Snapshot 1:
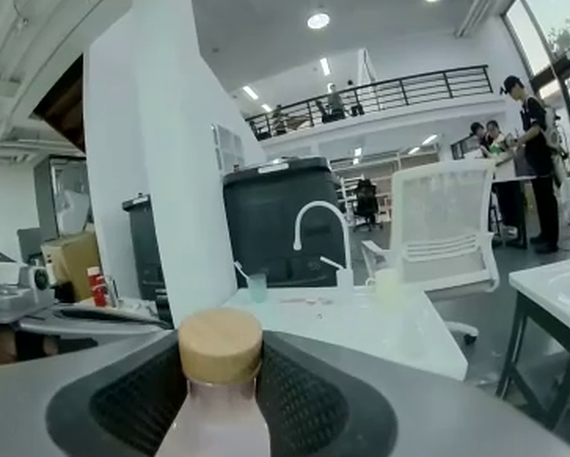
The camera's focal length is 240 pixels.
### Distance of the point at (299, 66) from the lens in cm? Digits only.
555

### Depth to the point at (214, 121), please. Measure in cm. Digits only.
247

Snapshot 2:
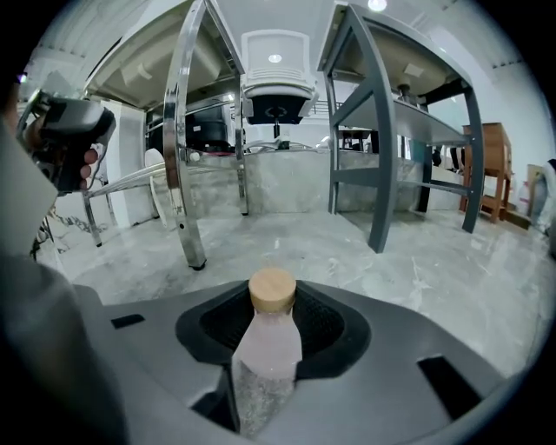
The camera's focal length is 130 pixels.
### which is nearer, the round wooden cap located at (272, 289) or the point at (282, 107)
round wooden cap located at (272, 289)

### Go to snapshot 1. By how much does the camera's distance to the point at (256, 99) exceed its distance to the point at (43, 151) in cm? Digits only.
413

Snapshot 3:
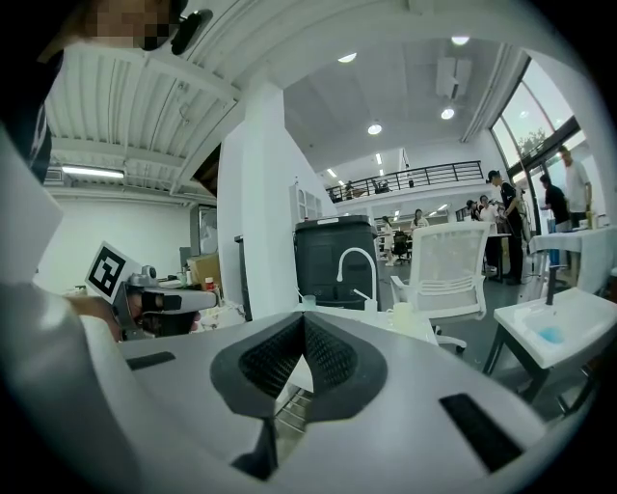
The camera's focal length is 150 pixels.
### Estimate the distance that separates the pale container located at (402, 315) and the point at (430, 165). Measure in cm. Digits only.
667

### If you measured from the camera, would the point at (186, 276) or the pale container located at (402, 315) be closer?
pale container located at (402, 315)

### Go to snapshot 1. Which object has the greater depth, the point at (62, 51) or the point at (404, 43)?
point at (404, 43)

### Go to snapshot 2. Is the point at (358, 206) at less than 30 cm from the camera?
No

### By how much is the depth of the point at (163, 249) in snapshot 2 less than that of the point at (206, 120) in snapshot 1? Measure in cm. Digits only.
61

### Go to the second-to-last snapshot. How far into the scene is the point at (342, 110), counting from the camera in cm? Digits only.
37

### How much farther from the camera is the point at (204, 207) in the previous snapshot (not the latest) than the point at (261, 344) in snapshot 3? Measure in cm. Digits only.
61

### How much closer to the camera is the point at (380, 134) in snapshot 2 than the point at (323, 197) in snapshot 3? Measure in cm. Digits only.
327

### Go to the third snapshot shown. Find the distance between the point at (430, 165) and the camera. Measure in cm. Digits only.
424

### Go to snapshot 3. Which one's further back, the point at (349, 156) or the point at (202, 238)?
point at (349, 156)

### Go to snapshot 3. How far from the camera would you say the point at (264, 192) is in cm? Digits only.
76

